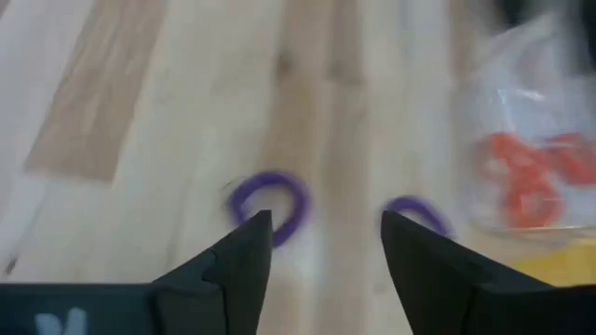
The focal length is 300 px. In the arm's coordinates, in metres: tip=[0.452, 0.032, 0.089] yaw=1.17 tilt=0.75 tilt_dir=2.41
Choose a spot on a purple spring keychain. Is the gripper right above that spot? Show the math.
Purple spring keychain: at (411, 204)
Where the gripper would land: (274, 244)
Offset right in the picture ~ 0.102 m
Offset up in the picture ~ 0.032 m
Picture right, in the arm's axes = (cos(yaw), sin(yaw)) = (cos(1.17), sin(1.17)) = (0.390, 0.921)
Picture up, in the arm's axes = (-sin(yaw), cos(yaw)) = (-0.921, 0.390)
Move = offset right * picture right + offset up * picture up = 0.102 * (0.390, 0.921) + 0.032 * (-0.921, 0.390) = (0.010, 0.106) m
Goal = tip + move = (0.452, 0.032) + (0.010, 0.106) = (0.462, 0.138) m
Length of the move = sqrt(0.010**2 + 0.106**2) = 0.106 m
Lined up (within 0.02 m)? 0.106 >= 0.02, so no
